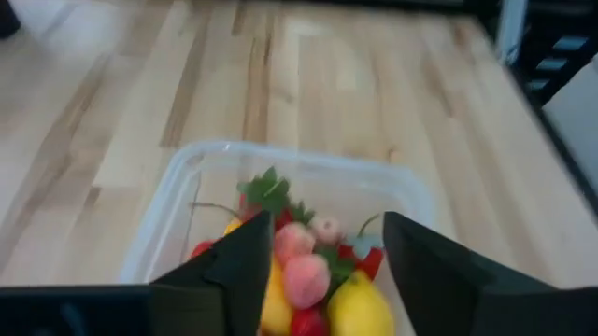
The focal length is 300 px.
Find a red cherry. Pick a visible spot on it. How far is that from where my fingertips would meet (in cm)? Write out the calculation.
Where the fingertips would meet: pixel (329, 224), depth ≈ 11.0 cm
Red cherry: pixel (308, 323), depth ≈ 16.7 cm
Forward = object depth - fingertip depth = 16.7 - 11.0 = 5.7 cm
Right of the fingertips ≈ -0.6 cm
Down from the fingertips ≈ 6.5 cm
Straight-line distance = sqrt(forward^2 + right^2 + down^2) = sqrt(5.7^2 + (-0.6)^2 + 6.5^2) = 8.7 cm
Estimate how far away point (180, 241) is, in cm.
23.3
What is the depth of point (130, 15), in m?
0.390
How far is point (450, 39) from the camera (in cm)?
42.4
